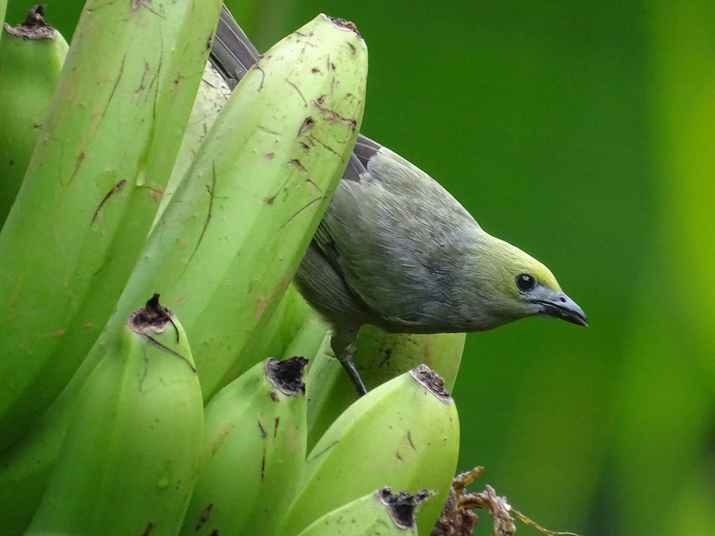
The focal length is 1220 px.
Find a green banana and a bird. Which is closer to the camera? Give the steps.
Green banana: at (256, 195), depth ≈ 31.4 cm
Bird: at (404, 249), depth ≈ 46.3 cm
Comparison: 31.4 < 46.3
Closer: green banana
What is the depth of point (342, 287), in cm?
46.2
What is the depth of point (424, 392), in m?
0.32
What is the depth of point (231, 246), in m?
0.31
